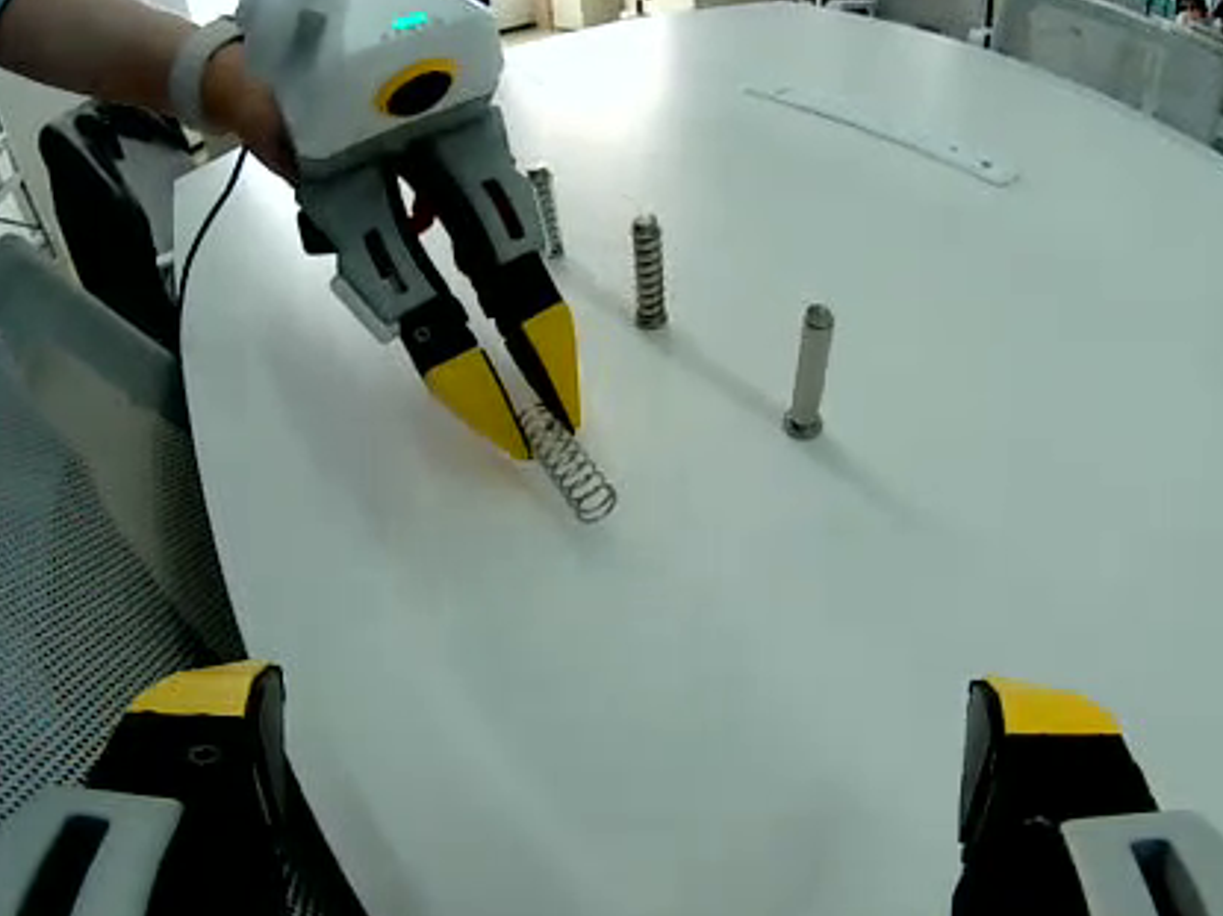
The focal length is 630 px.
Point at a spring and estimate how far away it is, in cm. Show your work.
Location: (558, 452)
Edges: (524, 411), (606, 515)
Span in pixels = √((606 - 524)² + (515 - 411)²) = 132 px
True span ≈ 5.0 cm
Depth = focal length · true span / span in pixels = 630 · 5.0 / 132 = 23.9 cm
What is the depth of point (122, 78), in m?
0.208
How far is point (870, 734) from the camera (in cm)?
16.1
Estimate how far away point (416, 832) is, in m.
0.149
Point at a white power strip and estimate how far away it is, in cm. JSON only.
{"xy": [832, 107], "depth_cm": 55.1}
